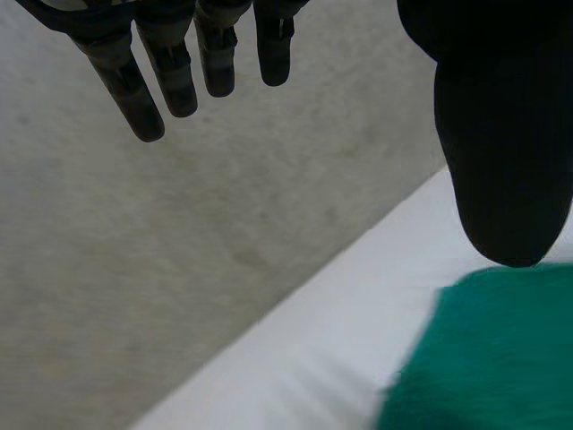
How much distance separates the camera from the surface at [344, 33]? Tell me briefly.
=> I'd estimate 751 millimeters.
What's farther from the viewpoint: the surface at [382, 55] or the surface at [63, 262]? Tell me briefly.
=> The surface at [382, 55] is more distant.
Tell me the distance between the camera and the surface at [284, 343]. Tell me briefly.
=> 509 millimeters.
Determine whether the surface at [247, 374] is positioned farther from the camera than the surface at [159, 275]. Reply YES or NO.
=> NO
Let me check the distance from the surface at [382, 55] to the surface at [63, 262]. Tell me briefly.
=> The distance is about 746 millimeters.
